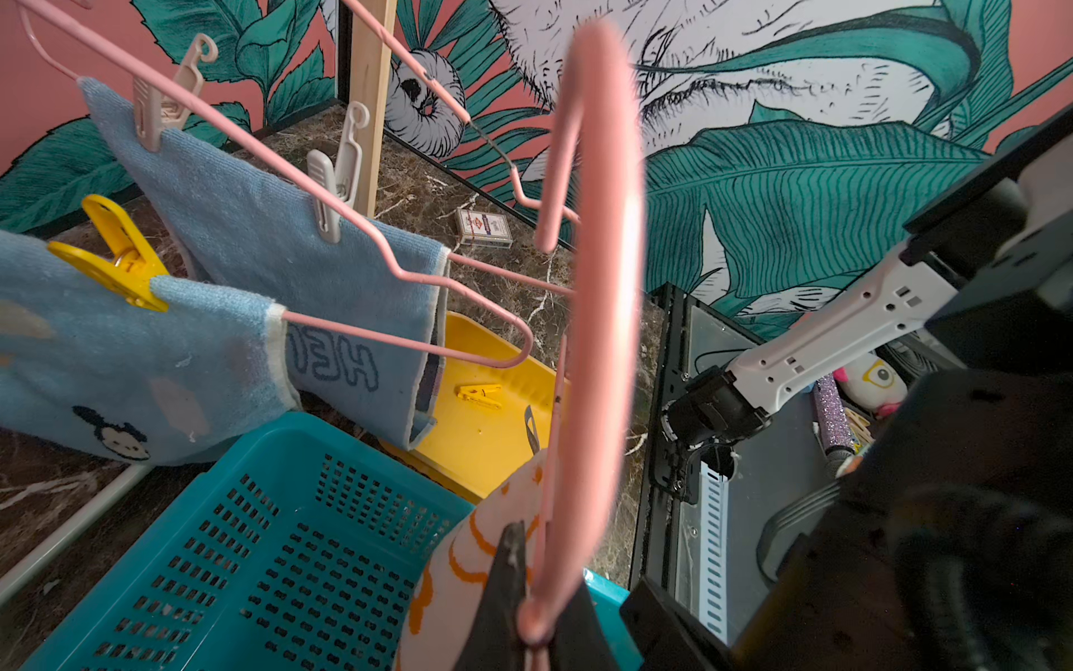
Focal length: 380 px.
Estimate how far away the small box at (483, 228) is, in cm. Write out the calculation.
Real size ≈ 8.8 cm
Endpoints: (457, 226), (509, 230)
Size in the image = √((509 − 457)² + (230 − 226)²) = 52 px
Depth = focal length × real size / size in the image = 380 × 8.8 / 52 = 64.3 cm
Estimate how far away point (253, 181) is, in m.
0.23
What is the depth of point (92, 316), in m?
0.18
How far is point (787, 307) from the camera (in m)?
0.72
